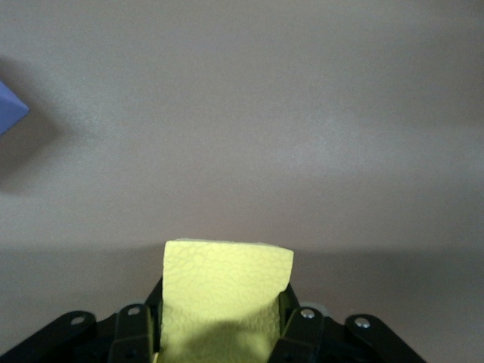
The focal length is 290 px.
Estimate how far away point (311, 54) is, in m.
0.20
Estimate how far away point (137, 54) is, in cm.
18.7
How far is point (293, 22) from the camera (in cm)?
20.0
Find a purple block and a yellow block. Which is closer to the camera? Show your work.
Purple block: at (13, 109), depth: about 16.6 cm
Yellow block: at (222, 286), depth: about 12.9 cm
Depths: 12.9 < 16.6
Closer: yellow block
